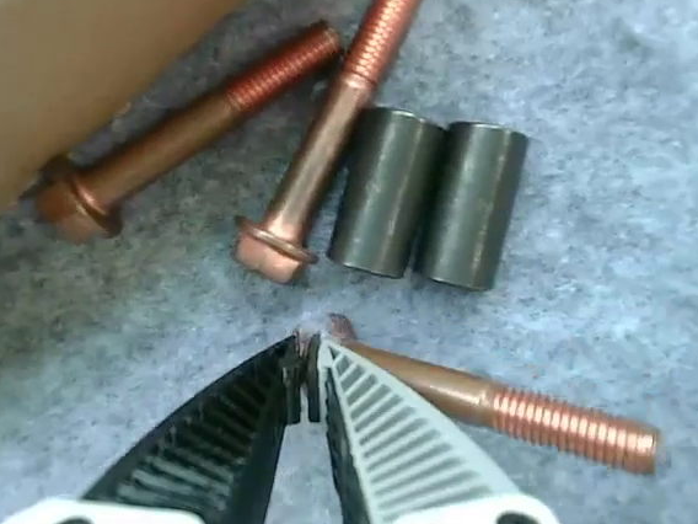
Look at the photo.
Work out how far the loose bolt at (516, 410) is from the camera's viewpoint. Use cm. Roughly is fine. Answer in JSON.
Answer: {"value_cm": 12}
The spot at (199, 97) — depth, in cm? Roughly is fine. Answer in JSON.
Answer: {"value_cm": 12}
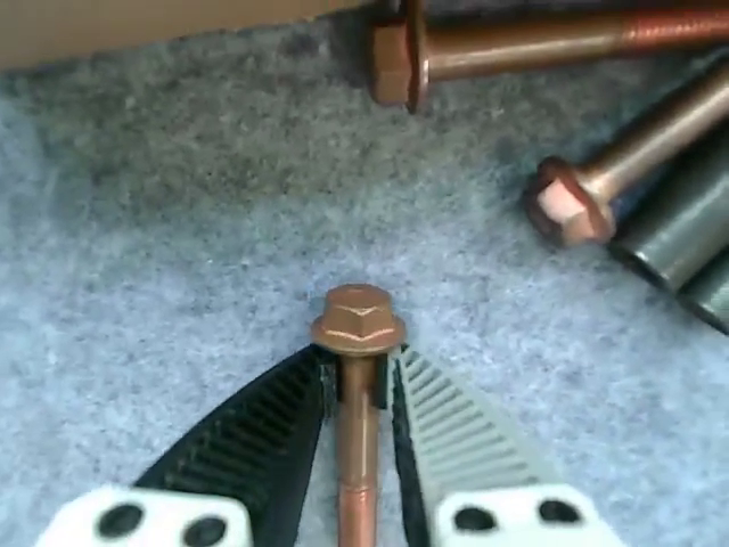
Work out how far the copper bolt at (359, 325) is from the camera's viewpoint. Use cm. Roughly is fine. Answer in JSON.
Answer: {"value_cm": 10}
The spot at (231, 334) — depth, in cm? Roughly is fine. Answer in JSON.
Answer: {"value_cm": 12}
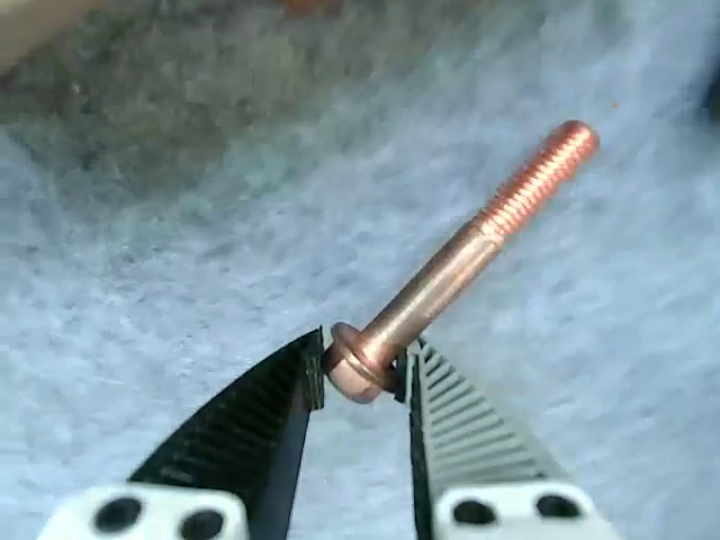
Work out how far the copper bolt at (449, 270) is from the camera's viewpoint. Use cm. Roughly is fine. Answer in JSON.
Answer: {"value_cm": 11}
The spot at (612, 122) — depth, in cm? Roughly is fine. Answer in JSON.
Answer: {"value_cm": 11}
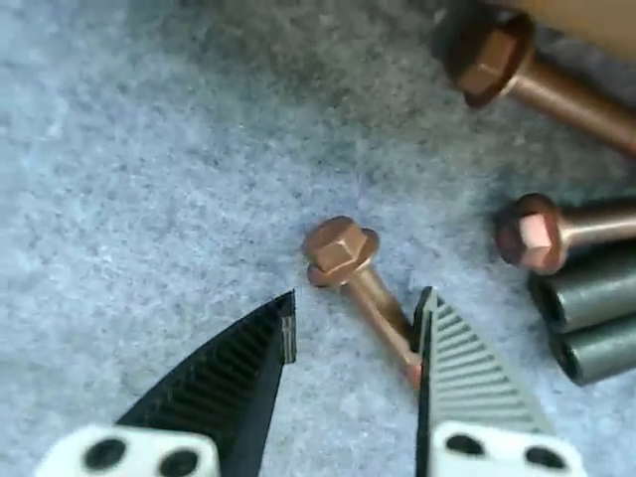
Work out how far the spot at (267, 170) is from the camera's viewpoint. Use cm. Roughly is fine. Answer in JSON.
Answer: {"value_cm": 11}
The spot at (511, 221) — depth, in cm? Roughly is fine. Answer in JSON.
Answer: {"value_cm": 11}
